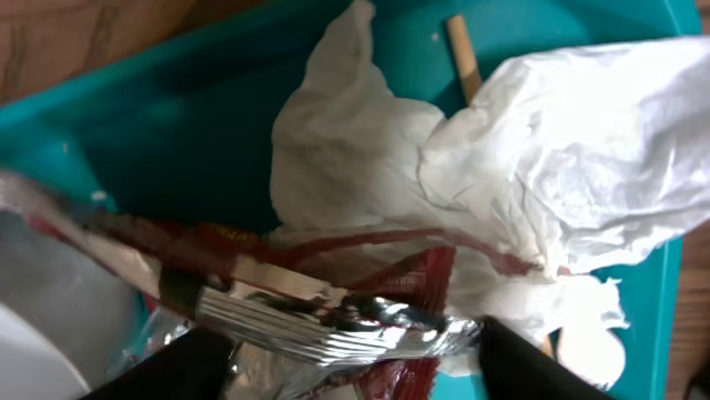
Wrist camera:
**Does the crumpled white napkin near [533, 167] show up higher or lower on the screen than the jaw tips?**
higher

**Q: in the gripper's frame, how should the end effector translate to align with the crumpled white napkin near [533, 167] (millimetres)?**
right by 45; up by 40

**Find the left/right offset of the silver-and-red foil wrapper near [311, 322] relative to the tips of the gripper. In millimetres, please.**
left by 9

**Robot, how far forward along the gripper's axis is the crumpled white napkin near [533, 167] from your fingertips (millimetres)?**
14

